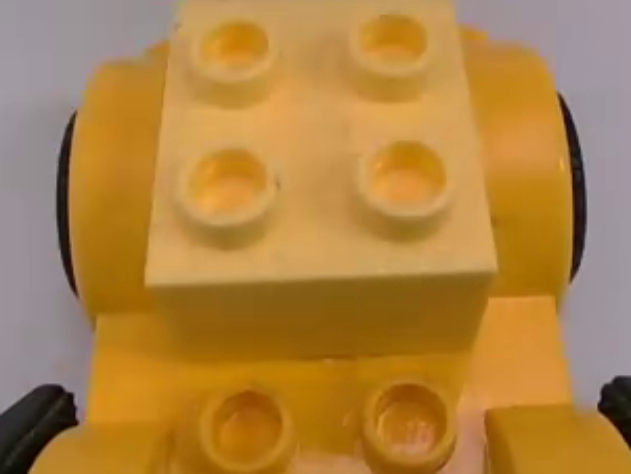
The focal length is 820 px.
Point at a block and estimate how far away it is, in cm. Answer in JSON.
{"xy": [317, 219], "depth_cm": 7.6}
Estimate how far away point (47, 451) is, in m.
0.077
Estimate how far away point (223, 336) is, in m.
0.082
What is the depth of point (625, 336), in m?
0.110
